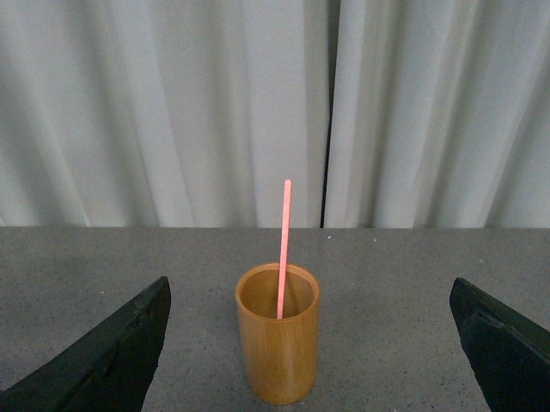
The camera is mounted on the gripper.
The up/down offset of the cup near (279,347) from the tool axis, in the gripper's own frame, is 19.0 cm down.
The horizontal offset in the image from the tool tip to the cup near (279,347) is 0.5 cm left.
For the fingertips to be even with the cup near (279,347), the arm must advance 12.8 cm.
